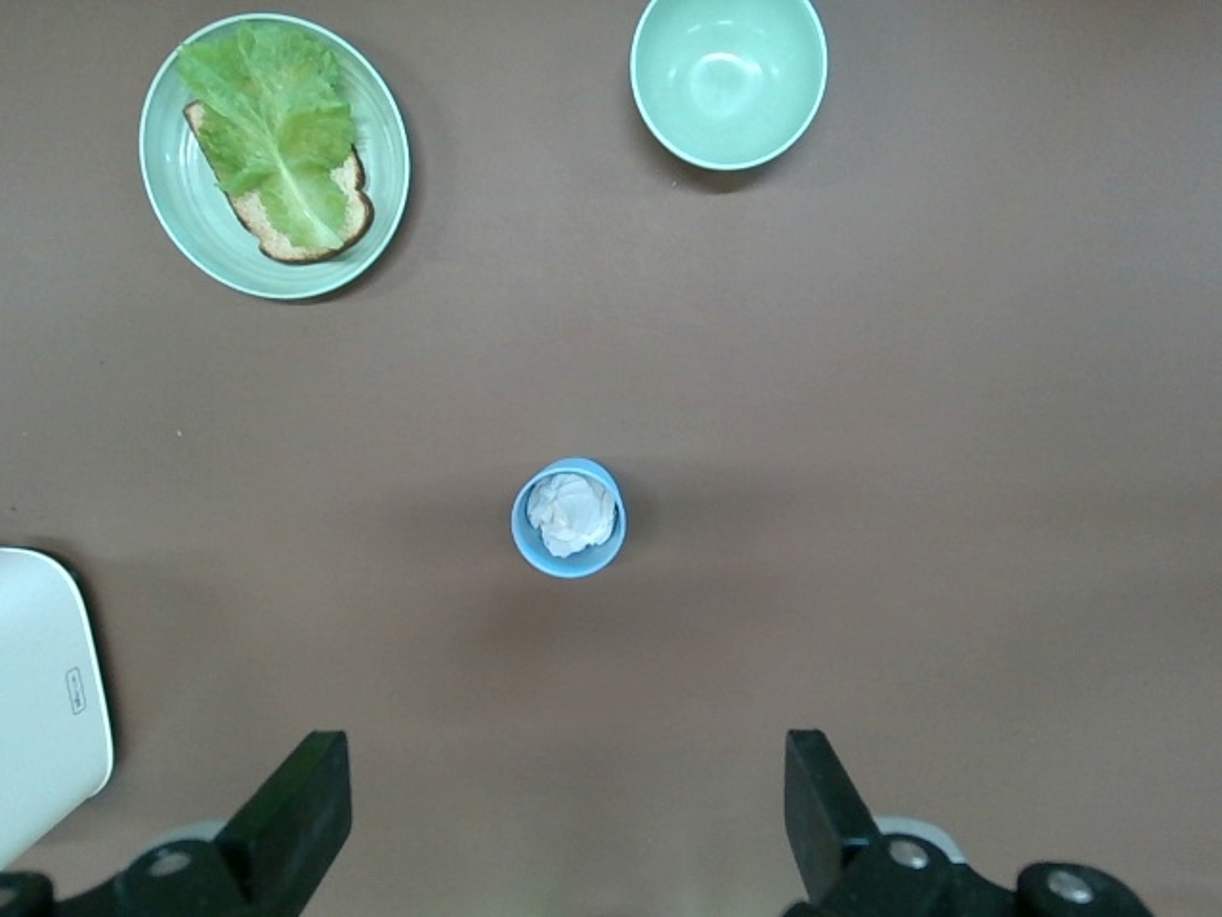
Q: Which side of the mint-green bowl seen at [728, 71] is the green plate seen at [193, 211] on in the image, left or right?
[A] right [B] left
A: B
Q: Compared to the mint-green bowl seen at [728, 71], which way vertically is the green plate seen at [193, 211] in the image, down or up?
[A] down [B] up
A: A
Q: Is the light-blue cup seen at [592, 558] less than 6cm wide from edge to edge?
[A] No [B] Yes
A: A
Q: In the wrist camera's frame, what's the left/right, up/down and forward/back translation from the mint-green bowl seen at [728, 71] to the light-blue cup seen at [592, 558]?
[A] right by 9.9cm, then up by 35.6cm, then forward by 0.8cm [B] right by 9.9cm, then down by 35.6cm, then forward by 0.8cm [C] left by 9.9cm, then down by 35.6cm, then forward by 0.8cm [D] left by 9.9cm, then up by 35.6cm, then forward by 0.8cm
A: C
